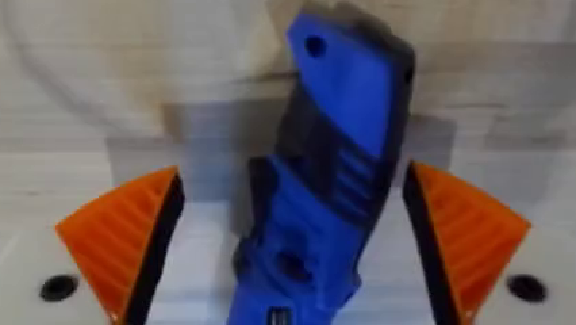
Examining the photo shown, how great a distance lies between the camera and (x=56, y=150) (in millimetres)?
212

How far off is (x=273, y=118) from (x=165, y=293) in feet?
0.369

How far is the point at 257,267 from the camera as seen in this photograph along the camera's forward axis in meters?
0.198

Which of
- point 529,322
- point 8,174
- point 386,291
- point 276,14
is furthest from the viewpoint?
point 386,291

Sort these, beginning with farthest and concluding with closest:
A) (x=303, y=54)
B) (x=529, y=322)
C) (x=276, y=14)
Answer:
(x=276, y=14) > (x=303, y=54) > (x=529, y=322)

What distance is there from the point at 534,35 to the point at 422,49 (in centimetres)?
4.3

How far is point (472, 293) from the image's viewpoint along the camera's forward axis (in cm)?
11.5

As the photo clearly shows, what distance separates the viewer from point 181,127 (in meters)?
0.208

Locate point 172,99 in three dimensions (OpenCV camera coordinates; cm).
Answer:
(-4.7, -2.6, 20.2)

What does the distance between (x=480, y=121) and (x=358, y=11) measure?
0.071 metres

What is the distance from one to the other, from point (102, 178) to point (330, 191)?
10.6 cm

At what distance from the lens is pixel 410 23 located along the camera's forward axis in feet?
0.622

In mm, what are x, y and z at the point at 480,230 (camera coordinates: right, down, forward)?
(53, 19, 137)

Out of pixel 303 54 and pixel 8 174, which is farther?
pixel 8 174

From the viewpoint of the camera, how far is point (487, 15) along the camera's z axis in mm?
189

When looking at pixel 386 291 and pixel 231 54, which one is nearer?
pixel 231 54

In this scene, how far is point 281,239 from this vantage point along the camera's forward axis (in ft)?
0.627

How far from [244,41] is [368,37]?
0.048m

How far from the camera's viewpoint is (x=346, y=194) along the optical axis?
182mm

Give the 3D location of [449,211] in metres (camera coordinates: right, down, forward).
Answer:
(0.048, 0.015, 0.147)

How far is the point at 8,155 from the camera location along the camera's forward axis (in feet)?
0.696

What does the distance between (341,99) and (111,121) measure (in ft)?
0.331

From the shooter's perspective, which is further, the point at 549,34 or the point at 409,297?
the point at 409,297
